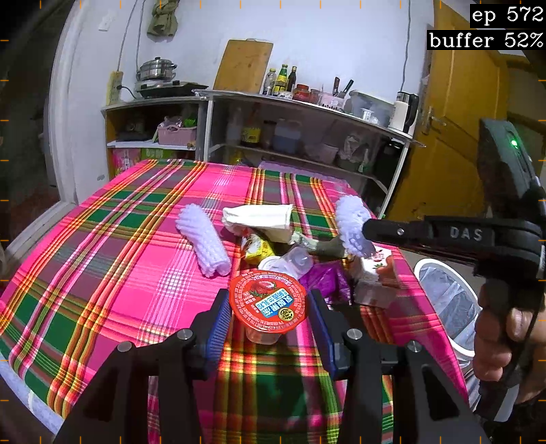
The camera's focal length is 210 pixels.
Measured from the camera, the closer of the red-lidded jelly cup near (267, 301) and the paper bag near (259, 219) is the red-lidded jelly cup.
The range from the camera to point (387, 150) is one thousand one hundred forty-seven millimetres.
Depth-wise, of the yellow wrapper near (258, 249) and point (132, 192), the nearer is the yellow wrapper near (258, 249).
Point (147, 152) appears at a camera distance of one thousand eleven millimetres.
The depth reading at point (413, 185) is one thousand thirty-eight millimetres.
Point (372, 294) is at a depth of one hundred ninety-nine millimetres.
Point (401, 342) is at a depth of one hundred seventy-two millimetres.
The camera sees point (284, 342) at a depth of one hundred sixty-five millimetres.
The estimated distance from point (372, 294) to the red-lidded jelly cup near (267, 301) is one hundred thirty-nine millimetres.
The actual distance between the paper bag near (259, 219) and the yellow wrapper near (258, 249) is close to thirty-five millimetres.
